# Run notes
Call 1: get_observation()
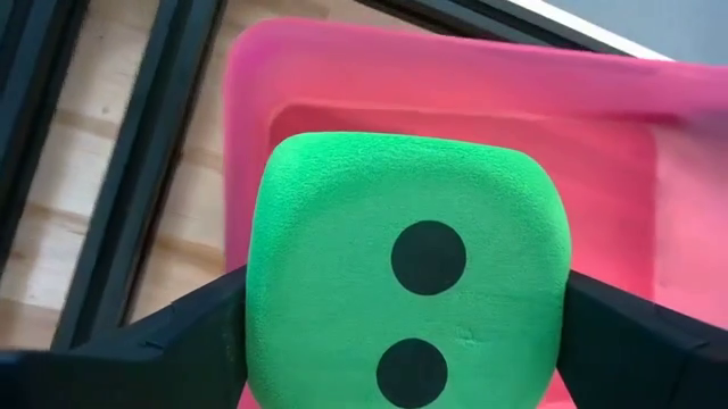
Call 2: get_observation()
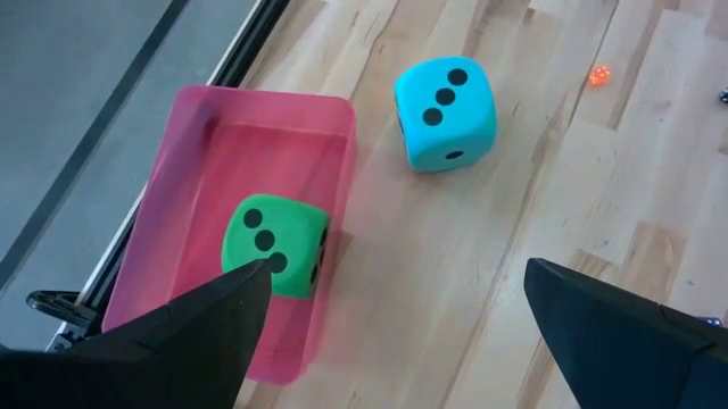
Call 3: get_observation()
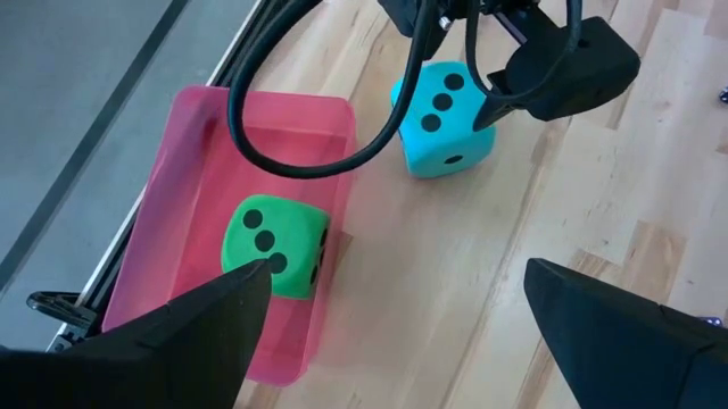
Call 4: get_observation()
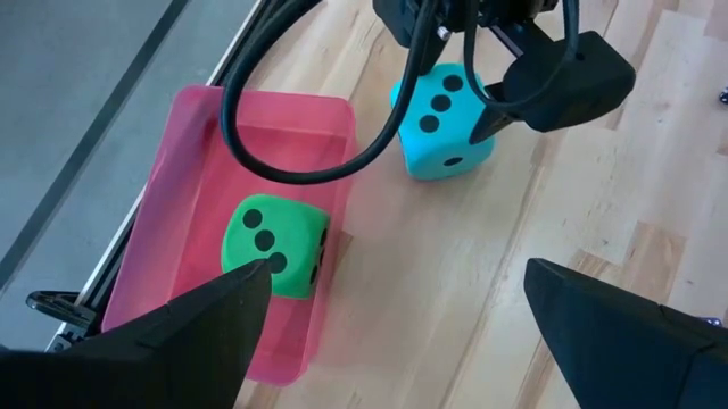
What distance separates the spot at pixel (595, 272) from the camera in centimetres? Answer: 33.9
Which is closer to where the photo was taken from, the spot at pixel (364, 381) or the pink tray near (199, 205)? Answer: spot at pixel (364, 381)
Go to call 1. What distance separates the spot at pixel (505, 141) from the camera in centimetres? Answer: 20.7
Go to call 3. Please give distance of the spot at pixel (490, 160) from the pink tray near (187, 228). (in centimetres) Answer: 33.3
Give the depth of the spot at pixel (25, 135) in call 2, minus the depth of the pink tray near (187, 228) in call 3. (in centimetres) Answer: 116.6
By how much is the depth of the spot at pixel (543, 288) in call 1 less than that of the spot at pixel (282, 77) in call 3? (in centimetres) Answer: 35.1
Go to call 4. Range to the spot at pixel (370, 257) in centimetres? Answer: 37.1
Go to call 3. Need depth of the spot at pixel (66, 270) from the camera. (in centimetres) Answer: 138.2
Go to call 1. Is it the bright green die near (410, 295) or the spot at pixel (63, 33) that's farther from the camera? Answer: spot at pixel (63, 33)
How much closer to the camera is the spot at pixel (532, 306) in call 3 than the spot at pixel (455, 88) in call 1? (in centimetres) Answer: 7.7
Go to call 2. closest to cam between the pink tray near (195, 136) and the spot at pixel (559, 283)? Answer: spot at pixel (559, 283)
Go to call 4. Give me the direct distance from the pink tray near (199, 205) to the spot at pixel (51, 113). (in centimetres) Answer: 171.0
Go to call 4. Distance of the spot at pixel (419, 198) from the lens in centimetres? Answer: 37.8
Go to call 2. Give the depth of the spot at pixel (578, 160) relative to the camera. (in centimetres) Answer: 36.6
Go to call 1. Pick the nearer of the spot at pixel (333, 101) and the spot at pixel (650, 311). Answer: spot at pixel (650, 311)
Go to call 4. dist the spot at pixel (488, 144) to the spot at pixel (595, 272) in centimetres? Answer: 15.6
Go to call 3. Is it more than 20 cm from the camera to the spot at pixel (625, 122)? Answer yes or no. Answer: yes
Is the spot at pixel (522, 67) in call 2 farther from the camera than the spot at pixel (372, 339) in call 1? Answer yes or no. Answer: yes
